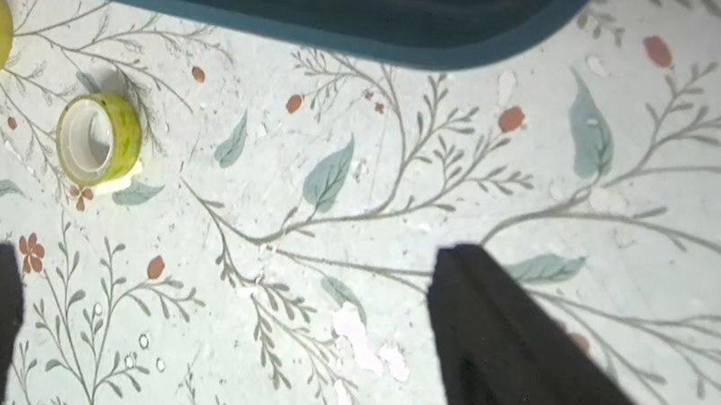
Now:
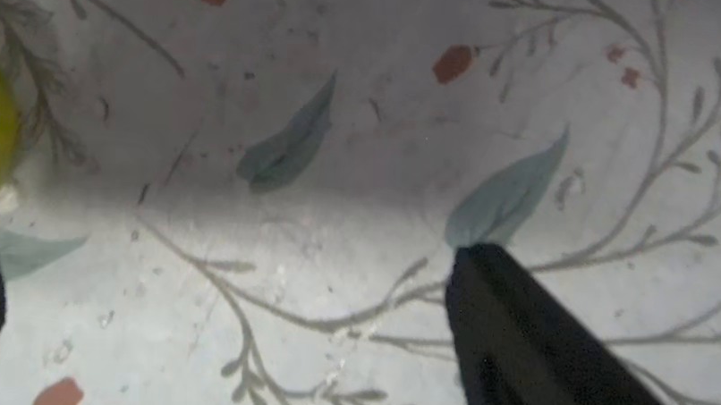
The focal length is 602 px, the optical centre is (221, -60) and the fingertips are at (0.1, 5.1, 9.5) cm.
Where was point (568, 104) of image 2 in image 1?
[350, 122]
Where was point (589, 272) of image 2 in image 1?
[381, 222]
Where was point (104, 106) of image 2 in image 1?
[167, 127]
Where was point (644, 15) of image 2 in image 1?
[379, 74]
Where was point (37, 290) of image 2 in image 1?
[148, 209]
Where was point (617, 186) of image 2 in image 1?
[386, 170]
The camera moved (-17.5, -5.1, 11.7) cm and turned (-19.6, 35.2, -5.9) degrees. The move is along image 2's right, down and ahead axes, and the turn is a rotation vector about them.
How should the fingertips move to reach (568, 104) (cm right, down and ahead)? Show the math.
Same point in image 1: (350, 122)
Lens distortion: small
With the camera's turn undone = (350, 122) rotated by (19.6, -35.2, 5.9) degrees = (-46, -98)
Shift in x = -46 - 568 = -614 px
Pixels from centre = -46 - 221 = -267 px
Depth = (focal length × move right - pixels from centre × move ahead) / shift = (602 × (-17.5) - (-267) × 11.7) / (-614) = (-10535 - (-3123.9)) / (-614) = -7411.1 / (-614) = 12.1 cm
Right of the camera ≈ 7.0 cm
Down from the camera ≈ 3.0 cm
Offset = (right, down, depth) - fingertips = (7.0, 3.0, 12.1) - (0.1, 5.1, 9.5) = (6.9, -2.1, 2.6) cm
Between the fingers? no
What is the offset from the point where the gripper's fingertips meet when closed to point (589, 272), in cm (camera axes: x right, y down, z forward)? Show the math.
Same point in image 1: (381, 222)
Lens distortion: small
With the camera's turn undone = (381, 222) rotated by (19.6, -35.2, 5.9) degrees = (-21, -6)
Shift in x = -21 - 589 = -610 px
Pixels from centre = -21 - 221 = -242 px
Depth = (focal length × move right - pixels from centre × move ahead) / shift = (602 × (-17.5) - (-242) × 11.7) / (-610) = (-10535 - (-2831.4)) / (-610) = -7703.6 / (-610) = 12.6 cm
Right of the camera ≈ 7.7 cm
Down from the camera ≈ 6.5 cm
Offset = (right, down, depth) - fingertips = (7.7, 6.5, 12.6) - (0.1, 5.1, 9.5) = (7.6, 1.4, 3.1) cm
Between the fingers? no
